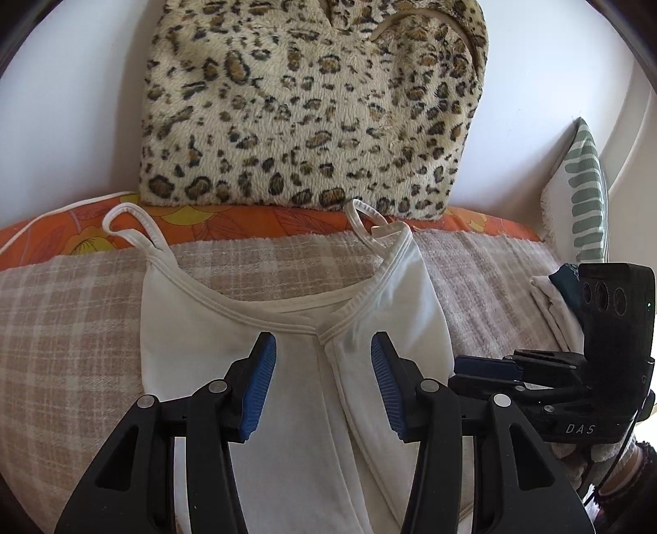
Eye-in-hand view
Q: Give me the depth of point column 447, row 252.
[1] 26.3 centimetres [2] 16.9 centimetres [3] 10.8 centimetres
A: [1] 26.3 centimetres
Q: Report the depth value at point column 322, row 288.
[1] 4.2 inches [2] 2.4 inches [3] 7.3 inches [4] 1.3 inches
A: [3] 7.3 inches
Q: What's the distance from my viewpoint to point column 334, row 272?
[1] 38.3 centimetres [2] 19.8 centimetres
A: [2] 19.8 centimetres
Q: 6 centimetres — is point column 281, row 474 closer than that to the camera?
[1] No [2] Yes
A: [1] No
